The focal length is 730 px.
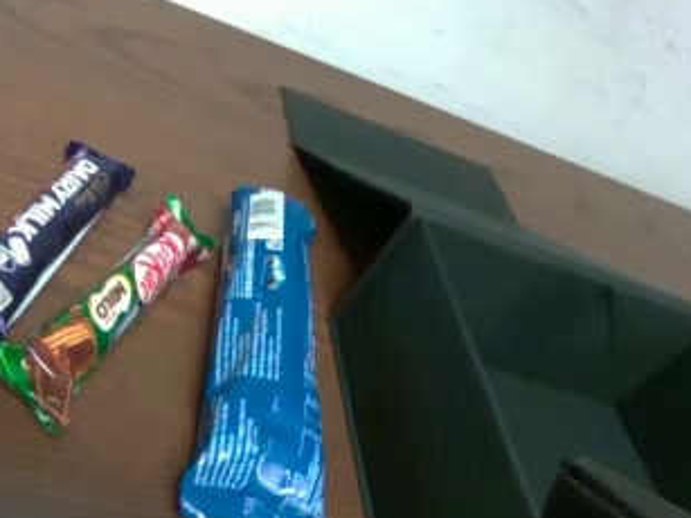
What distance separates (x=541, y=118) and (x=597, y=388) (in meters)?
0.371

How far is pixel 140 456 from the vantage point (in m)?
0.274

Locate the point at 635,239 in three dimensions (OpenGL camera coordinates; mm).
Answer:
(256, 18, -723)

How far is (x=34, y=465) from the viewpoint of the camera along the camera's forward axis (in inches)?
9.68

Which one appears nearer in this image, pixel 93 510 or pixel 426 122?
pixel 93 510

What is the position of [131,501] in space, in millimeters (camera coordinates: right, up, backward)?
(-78, -89, -259)

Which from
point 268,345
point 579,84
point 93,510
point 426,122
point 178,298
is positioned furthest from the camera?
point 579,84

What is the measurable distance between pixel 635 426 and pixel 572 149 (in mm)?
407

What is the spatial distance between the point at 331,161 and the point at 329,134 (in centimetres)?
7.0

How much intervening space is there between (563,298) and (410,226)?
10.6 cm

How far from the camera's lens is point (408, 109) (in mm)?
676

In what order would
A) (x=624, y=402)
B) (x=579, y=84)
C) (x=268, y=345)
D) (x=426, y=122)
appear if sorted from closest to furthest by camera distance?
(x=268, y=345) < (x=624, y=402) < (x=426, y=122) < (x=579, y=84)

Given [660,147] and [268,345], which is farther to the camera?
[660,147]

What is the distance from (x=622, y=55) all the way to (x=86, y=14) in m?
0.502

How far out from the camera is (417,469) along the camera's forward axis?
0.986 feet

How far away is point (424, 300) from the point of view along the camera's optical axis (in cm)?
32.7

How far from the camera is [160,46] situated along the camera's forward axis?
51.8cm

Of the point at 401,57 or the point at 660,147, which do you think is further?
the point at 660,147

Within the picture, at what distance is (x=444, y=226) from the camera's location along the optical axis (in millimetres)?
356

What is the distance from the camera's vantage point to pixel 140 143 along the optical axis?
0.420 meters

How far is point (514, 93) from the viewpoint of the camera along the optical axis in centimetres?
74.1

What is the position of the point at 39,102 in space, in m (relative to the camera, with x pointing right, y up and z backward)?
(-0.175, 0.090, -0.393)

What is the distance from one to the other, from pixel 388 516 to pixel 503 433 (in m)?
0.071
